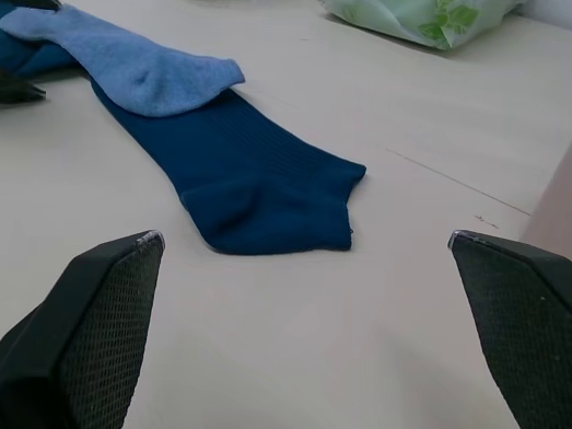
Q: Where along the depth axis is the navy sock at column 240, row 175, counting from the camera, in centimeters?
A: approximately 22.2 cm
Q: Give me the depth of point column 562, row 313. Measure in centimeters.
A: approximately 6.6 cm
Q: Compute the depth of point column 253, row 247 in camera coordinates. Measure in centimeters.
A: approximately 18.9 cm
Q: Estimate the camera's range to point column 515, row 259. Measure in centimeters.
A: approximately 7.9 cm
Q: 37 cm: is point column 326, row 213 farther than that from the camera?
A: nope
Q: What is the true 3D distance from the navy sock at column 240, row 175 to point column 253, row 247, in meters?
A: approximately 0.049 m
